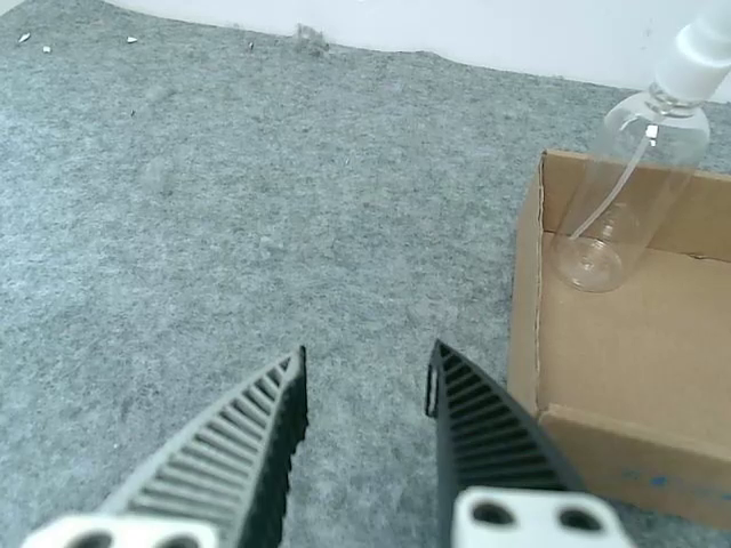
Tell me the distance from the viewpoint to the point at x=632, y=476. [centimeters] It's 21.2 cm away.
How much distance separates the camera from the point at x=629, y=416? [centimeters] Estimated at 25.1 cm.
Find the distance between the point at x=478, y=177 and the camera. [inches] I'd say 13.8 in.
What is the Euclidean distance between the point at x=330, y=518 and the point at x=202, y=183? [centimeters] Just about 22.1 cm.
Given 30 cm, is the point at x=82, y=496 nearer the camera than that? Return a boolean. True
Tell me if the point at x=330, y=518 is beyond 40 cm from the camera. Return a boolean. False
